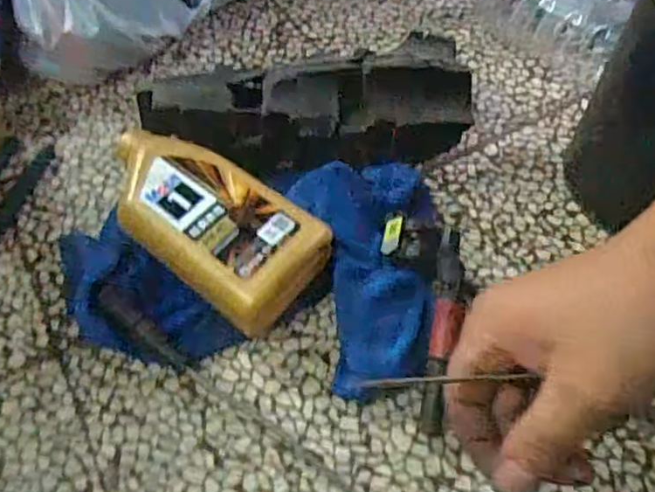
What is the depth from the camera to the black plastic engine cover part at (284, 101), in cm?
63.8
